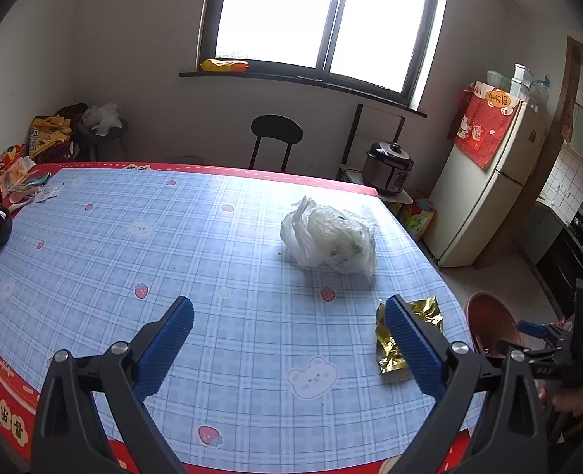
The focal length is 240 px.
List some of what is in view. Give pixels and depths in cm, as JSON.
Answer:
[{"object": "translucent white plastic bag", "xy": [330, 242], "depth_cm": 38.2}, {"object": "counter", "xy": [228, 279], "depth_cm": 36.7}]

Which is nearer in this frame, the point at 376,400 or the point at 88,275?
the point at 376,400

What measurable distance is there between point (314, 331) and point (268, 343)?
0.07 metres

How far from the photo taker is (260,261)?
1.335ft

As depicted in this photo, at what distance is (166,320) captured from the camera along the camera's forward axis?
8.4 cm

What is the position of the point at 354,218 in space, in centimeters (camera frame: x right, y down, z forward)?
(12.0, -3.4, 44.1)

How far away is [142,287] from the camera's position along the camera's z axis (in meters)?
0.32

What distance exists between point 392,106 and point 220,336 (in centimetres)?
159.0

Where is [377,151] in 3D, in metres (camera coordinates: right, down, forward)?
(0.477, -0.472, 1.200)

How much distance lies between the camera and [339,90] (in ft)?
3.87

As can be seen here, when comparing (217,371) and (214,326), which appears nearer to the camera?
(217,371)

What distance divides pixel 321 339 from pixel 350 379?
0.07 meters

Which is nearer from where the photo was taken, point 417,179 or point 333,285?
point 333,285

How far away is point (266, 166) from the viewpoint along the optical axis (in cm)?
150.0

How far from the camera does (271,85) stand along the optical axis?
111.8 centimetres

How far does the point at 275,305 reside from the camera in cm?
34.8

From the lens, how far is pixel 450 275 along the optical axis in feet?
5.08

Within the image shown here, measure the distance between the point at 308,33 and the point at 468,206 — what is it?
1.51 meters
